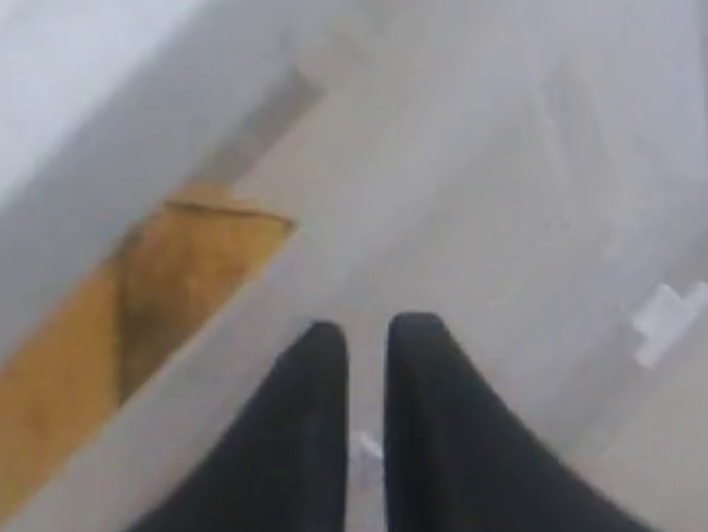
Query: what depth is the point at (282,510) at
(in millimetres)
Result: About 79 millimetres.
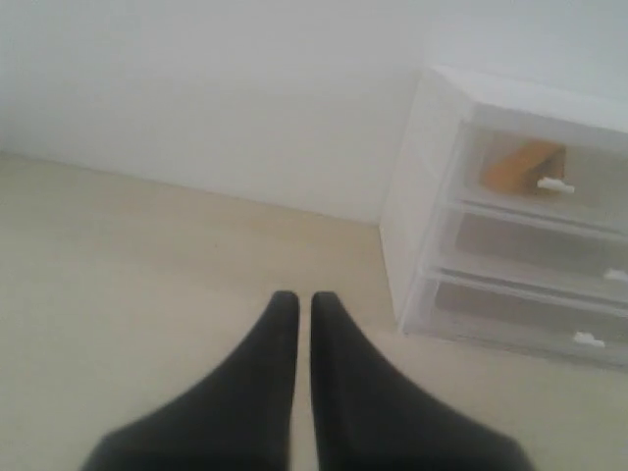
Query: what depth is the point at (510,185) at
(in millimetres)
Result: About 424 millimetres.
